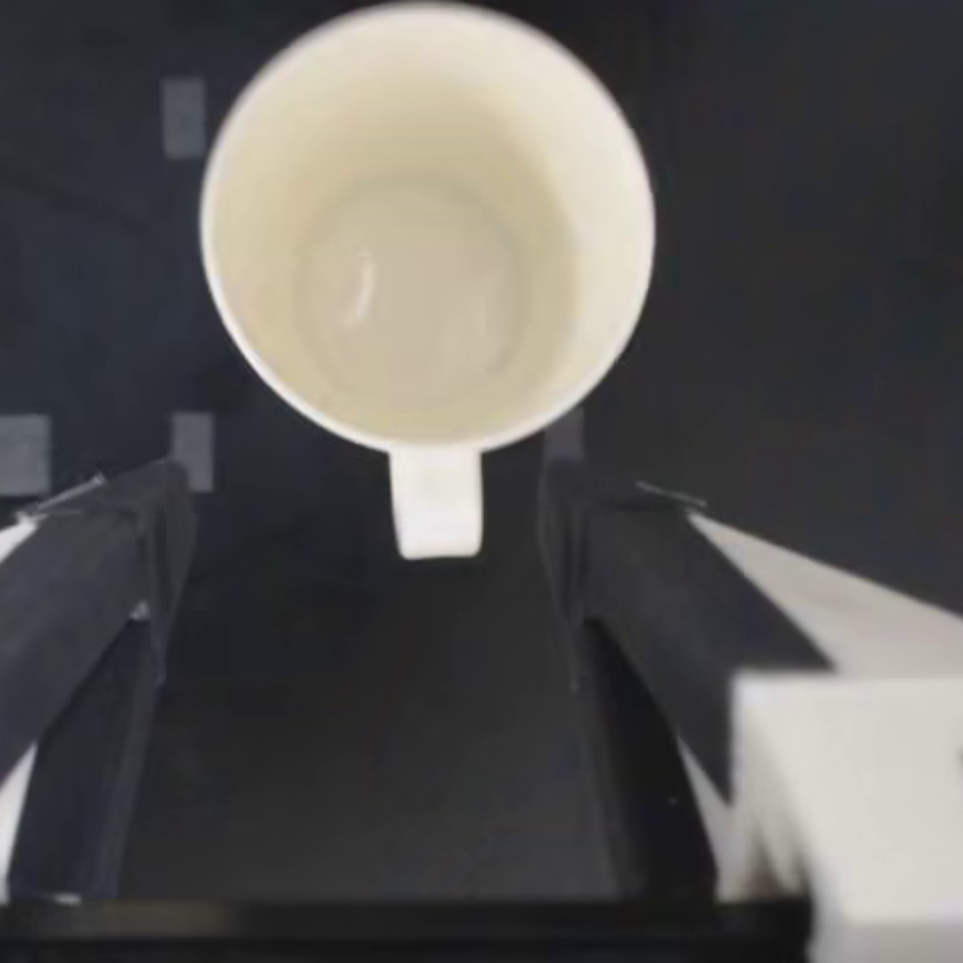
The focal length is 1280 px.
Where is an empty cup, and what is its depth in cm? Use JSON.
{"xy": [430, 223], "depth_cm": 30.7}
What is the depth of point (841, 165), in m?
0.311
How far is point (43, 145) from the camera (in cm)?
30.9
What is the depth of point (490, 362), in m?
0.306
